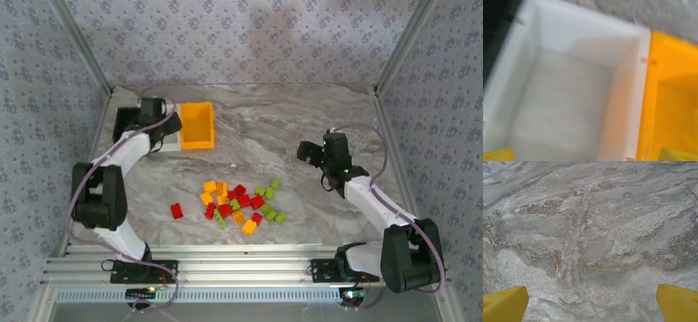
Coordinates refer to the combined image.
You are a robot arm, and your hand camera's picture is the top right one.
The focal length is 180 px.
The straight-line distance between the gripper tips and the white box located at 572,94 is 13.6 cm.
